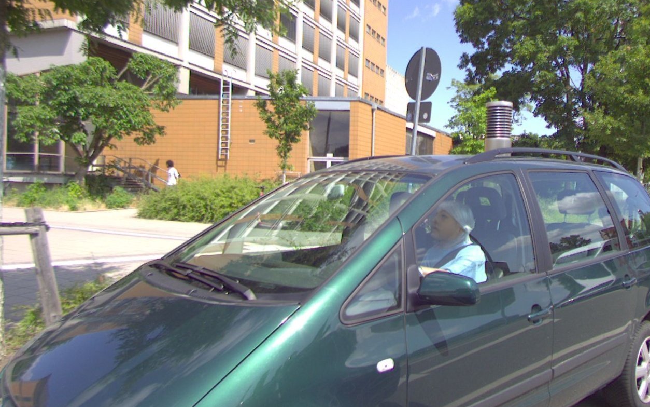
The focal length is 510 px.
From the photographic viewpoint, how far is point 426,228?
353cm

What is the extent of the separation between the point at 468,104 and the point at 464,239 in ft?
62.0

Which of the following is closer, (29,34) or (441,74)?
(29,34)

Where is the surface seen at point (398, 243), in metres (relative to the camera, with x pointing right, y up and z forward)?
(0.55, -0.28, 3.80)

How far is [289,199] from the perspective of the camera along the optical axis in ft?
11.2

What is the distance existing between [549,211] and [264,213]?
5.74 feet

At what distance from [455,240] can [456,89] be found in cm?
7164

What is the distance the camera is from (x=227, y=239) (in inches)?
129

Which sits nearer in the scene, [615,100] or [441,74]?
[441,74]

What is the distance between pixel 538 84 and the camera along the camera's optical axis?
3258 cm

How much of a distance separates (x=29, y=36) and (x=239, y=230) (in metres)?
3.21

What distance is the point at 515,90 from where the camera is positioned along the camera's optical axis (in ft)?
105

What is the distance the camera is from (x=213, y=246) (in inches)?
126

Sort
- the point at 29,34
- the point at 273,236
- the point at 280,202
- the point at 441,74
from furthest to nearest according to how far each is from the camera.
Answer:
1. the point at 441,74
2. the point at 29,34
3. the point at 273,236
4. the point at 280,202

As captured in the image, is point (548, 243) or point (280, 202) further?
point (548, 243)

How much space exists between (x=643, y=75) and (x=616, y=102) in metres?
0.98

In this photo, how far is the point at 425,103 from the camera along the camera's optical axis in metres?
5.85

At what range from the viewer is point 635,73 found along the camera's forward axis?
1088 centimetres

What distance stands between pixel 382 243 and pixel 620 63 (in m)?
9.92

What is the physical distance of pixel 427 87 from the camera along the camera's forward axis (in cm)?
584

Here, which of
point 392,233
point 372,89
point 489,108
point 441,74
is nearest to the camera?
point 392,233

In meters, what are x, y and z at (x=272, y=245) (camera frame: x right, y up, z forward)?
(-0.33, -0.26, 3.40)

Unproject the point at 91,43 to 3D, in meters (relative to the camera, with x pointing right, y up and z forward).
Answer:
(-2.16, 1.43, 4.95)
